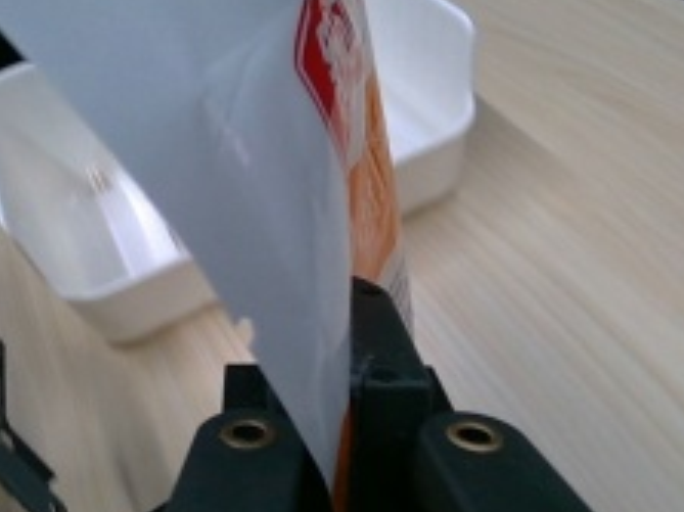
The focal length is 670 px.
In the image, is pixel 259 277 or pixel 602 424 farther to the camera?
pixel 602 424

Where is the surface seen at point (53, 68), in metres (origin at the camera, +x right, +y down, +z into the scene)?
(-0.022, -0.014, 0.049)

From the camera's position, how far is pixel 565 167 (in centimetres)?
38.6

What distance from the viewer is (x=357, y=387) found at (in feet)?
0.259

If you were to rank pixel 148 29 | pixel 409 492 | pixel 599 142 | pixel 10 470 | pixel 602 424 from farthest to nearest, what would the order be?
pixel 599 142
pixel 602 424
pixel 10 470
pixel 409 492
pixel 148 29

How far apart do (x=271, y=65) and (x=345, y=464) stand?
0.151ft

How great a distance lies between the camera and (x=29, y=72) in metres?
0.341

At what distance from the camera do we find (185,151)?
6.0 cm

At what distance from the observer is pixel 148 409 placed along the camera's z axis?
0.304 metres

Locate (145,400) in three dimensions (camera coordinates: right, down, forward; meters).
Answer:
(-0.094, 0.069, 0.308)

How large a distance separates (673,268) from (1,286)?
35.3cm

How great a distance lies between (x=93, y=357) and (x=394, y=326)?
0.271 meters

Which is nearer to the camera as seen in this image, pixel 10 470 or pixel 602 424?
pixel 10 470

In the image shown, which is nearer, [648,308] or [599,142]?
[648,308]

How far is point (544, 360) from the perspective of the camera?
0.307m

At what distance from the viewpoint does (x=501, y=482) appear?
0.214 feet

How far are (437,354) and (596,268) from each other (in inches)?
3.59

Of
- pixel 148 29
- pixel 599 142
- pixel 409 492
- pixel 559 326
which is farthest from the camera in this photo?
pixel 599 142

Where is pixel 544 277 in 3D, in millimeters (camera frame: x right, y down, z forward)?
(96, 11, 338)

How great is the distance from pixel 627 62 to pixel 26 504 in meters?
0.416

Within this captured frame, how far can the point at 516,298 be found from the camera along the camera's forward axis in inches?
12.99

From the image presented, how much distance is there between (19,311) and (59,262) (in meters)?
0.044

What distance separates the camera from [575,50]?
1.493ft
